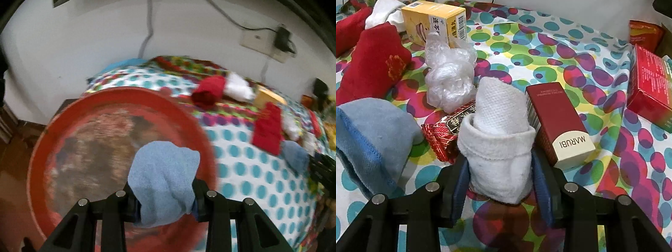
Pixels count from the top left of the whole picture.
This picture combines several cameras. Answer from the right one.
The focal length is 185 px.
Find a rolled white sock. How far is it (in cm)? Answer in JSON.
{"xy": [497, 136], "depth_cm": 9.1}
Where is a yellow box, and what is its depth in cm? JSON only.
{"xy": [435, 23], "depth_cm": 16.9}
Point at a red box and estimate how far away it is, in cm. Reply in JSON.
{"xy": [654, 87], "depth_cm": 14.5}
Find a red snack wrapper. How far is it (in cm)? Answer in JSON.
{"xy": [448, 132], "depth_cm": 11.8}
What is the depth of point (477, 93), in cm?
10.1
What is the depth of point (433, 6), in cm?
18.0
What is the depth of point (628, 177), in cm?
11.7
